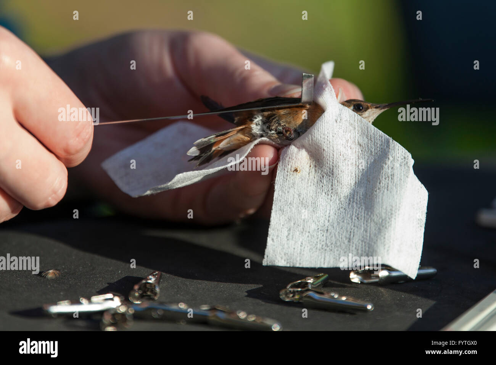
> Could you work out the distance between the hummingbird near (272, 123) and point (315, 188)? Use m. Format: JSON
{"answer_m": 0.031}
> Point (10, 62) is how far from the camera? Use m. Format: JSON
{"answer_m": 0.216}
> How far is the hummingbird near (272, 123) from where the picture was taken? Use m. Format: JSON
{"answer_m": 0.238}
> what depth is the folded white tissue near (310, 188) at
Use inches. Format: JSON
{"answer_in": 8.7}
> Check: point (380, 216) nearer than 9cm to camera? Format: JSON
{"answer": false}
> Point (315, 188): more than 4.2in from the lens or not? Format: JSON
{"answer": true}
